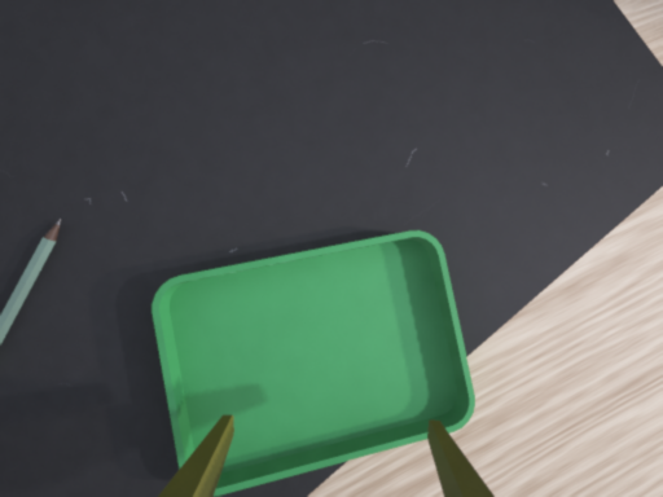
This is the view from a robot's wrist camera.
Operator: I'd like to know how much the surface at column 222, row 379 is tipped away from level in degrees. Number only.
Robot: 0
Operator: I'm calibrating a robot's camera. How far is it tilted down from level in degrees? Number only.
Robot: 83
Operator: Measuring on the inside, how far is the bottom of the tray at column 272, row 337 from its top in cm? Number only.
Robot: 1.5
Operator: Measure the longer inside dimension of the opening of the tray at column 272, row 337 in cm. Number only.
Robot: 16.6
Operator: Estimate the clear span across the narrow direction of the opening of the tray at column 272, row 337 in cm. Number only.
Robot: 11.5
